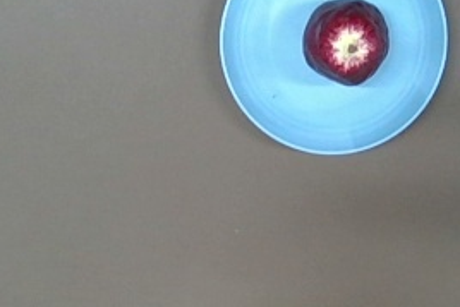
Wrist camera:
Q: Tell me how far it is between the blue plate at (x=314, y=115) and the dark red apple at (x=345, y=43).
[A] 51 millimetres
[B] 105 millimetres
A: [B]
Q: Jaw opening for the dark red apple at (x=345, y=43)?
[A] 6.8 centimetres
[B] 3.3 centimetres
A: [A]
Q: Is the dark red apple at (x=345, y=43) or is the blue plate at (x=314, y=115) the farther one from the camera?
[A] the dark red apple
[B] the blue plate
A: [B]
